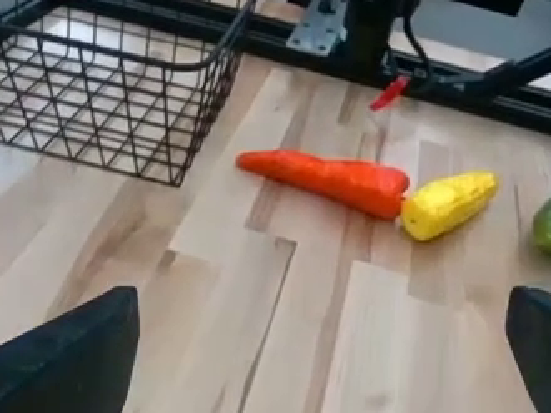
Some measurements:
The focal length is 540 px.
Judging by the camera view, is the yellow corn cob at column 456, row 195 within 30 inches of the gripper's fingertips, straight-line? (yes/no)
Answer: Yes
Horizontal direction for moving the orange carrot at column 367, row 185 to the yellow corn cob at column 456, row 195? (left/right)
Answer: right
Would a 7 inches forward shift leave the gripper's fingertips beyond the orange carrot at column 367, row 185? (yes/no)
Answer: No
